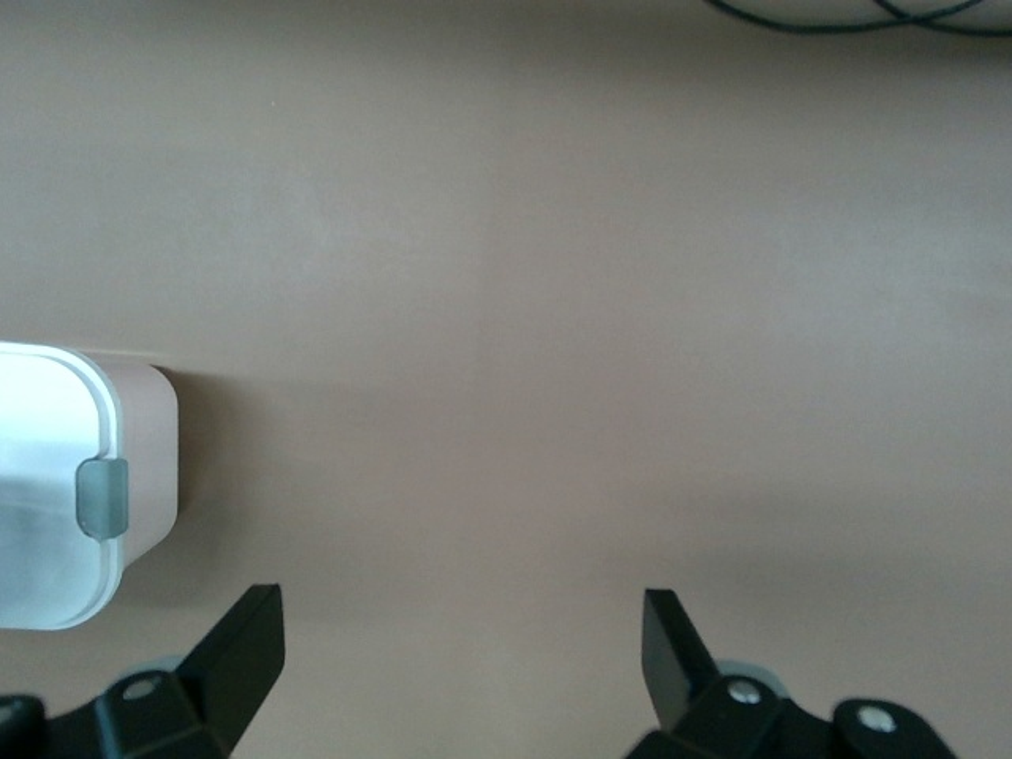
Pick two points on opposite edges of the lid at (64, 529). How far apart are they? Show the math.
Actual size ≈ 22.9 cm
Edges: (64, 350), (64, 626)
Size in pixels = 626 - 350 = 276 px
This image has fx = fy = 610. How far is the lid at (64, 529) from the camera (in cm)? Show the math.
Distance = focal length · actual size / size in pixels = 610 · 22.9 / 276 = 50.6 cm
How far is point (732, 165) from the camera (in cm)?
60.1
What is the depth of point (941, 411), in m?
0.61
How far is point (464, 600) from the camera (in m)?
0.64
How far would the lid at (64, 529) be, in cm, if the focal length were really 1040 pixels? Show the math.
Distance = focal length · actual size / size in pixels = 1040 · 22.9 / 276 = 86.3 cm
